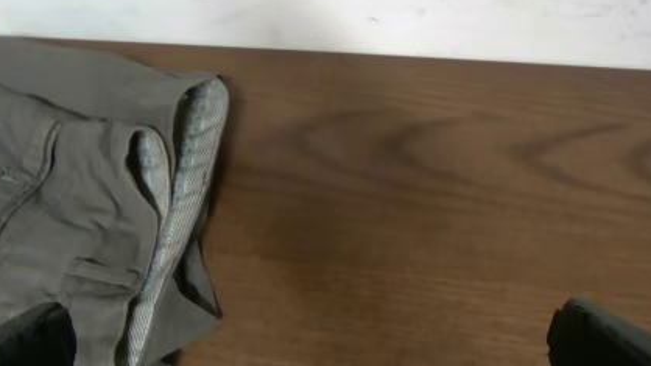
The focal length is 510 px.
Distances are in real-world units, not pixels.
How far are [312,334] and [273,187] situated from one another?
0.120 meters

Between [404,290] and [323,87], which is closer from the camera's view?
[404,290]

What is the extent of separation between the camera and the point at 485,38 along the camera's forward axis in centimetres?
45.7

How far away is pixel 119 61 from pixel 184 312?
0.218m

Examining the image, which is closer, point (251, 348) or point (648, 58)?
point (251, 348)

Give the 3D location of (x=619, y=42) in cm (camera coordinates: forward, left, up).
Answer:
(45.0, -26.4, 12.6)

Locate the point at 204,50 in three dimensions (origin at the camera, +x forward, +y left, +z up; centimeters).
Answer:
(48.6, 11.9, 13.0)

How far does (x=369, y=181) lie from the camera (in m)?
0.419

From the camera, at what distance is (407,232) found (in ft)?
1.305

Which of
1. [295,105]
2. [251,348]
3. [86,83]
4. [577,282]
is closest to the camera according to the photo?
[251,348]

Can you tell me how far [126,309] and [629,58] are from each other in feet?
1.559

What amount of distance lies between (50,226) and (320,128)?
224 millimetres

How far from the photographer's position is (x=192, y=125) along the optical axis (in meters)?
0.387

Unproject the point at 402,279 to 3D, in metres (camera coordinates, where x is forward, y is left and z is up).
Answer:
(0.380, -0.056, -0.071)

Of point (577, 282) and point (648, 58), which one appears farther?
point (648, 58)

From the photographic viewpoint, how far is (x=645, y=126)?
447 mm

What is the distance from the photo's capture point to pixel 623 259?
15.34 inches

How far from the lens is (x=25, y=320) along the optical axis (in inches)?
3.20

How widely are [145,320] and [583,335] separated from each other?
0.289 meters

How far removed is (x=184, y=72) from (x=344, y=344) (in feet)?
0.867

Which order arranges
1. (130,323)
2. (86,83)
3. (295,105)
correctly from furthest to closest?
(295,105)
(86,83)
(130,323)

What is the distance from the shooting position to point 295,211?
405mm

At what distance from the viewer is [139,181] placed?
37.5 cm
